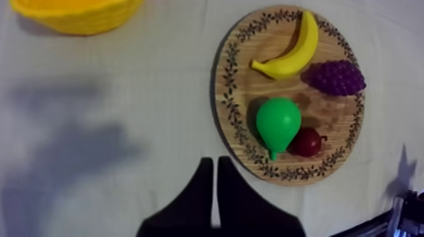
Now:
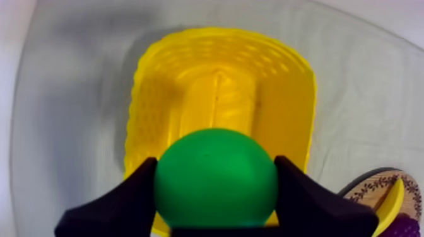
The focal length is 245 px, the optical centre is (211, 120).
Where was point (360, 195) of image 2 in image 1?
[259, 25]
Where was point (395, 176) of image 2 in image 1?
[301, 13]
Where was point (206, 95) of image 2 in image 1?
out of view
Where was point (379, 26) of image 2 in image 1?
out of view
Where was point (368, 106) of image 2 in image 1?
out of view
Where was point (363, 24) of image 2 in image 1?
out of view
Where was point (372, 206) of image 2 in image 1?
[284, 45]
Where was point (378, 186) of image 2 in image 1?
[281, 20]
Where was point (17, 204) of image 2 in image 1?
out of view
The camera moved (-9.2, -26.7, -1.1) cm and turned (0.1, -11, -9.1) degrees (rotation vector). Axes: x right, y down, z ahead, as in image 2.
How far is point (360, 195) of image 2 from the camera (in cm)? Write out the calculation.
Match in image 1: (259, 25)
Lens distortion: too large to triangulate
Depth by eye ~ 35.7 cm
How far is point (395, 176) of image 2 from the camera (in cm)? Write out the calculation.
Match in image 1: (301, 13)
Lens distortion: too large to triangulate
Depth by eye ~ 35.9 cm
